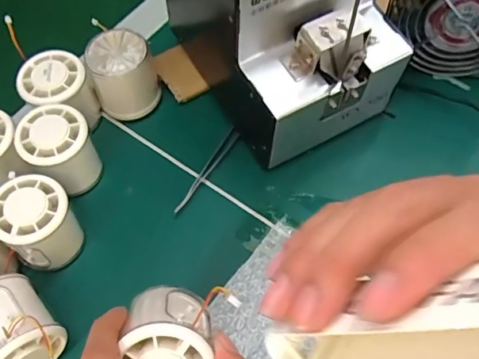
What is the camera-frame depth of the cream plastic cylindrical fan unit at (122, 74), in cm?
43.5
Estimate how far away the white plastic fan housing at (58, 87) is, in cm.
42.6
